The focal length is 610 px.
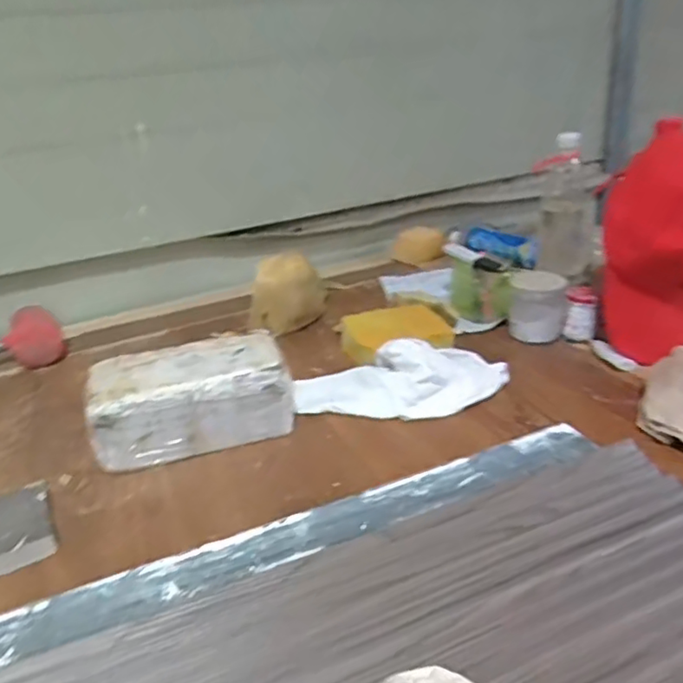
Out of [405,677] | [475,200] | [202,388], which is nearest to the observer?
[405,677]

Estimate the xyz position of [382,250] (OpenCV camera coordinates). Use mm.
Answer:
(96, -212, 1414)

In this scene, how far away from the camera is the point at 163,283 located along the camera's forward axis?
4.271 feet

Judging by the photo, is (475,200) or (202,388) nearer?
(202,388)

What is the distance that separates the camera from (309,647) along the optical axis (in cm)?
44.0

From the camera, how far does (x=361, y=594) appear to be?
1.577 feet

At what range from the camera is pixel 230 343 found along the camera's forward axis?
775 mm

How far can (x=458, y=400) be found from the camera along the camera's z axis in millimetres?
783

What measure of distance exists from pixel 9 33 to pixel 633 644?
138.1 cm

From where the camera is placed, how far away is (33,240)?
1.223 meters

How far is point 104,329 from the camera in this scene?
3.687 feet

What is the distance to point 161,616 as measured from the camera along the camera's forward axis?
47.9cm

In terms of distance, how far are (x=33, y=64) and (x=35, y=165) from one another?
0.189m

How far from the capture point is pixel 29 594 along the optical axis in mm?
567

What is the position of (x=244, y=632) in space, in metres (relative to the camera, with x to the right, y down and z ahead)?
(-0.073, 0.218, 0.457)

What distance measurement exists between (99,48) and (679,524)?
1.306 m

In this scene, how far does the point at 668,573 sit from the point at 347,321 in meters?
0.567

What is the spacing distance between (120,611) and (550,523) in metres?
0.369

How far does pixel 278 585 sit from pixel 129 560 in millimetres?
191

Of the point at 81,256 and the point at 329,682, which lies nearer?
the point at 329,682

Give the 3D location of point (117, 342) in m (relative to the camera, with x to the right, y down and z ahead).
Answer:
(-0.386, 0.002, 1.049)

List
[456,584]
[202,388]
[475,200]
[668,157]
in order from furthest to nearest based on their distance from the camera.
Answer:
1. [475,200]
2. [668,157]
3. [202,388]
4. [456,584]

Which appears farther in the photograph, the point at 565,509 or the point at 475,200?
the point at 475,200
